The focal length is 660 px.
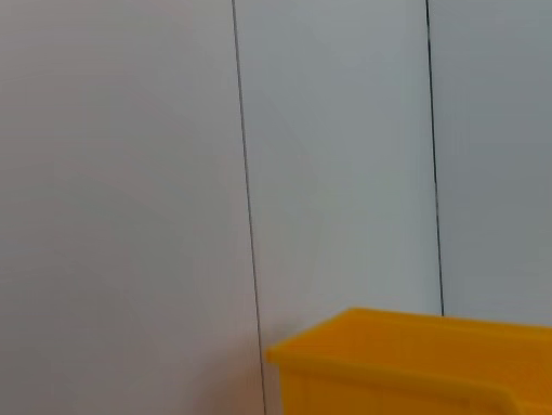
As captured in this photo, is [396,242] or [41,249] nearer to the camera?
[41,249]

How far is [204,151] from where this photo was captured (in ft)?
1.784

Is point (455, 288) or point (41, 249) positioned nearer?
point (41, 249)

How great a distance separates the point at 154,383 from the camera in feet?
1.636

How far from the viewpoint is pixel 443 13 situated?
0.874m

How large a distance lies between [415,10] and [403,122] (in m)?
0.151

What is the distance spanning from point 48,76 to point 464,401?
1.101ft

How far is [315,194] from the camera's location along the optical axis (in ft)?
2.211

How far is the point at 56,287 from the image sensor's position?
43.2cm

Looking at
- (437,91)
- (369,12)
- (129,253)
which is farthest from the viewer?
(437,91)

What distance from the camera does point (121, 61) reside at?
0.474 meters

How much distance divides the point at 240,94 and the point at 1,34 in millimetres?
227

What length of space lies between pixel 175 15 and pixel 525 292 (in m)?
0.579

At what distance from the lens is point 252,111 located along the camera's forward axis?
1.951ft

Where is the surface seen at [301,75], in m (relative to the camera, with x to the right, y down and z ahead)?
(0.025, -0.131, 0.655)

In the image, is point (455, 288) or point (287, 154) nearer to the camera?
point (287, 154)

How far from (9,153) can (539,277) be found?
67.1 centimetres

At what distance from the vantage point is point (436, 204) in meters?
0.905

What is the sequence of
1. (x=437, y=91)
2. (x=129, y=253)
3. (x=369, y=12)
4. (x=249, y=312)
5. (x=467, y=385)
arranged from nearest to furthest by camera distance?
(x=467, y=385)
(x=129, y=253)
(x=249, y=312)
(x=369, y=12)
(x=437, y=91)

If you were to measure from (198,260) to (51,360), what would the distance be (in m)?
0.148

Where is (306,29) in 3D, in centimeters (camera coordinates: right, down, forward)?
(3.1, -17.8, 66.3)

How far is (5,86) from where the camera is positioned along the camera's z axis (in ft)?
1.323

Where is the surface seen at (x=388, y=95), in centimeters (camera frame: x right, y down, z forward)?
(13.4, -13.4, 79.8)
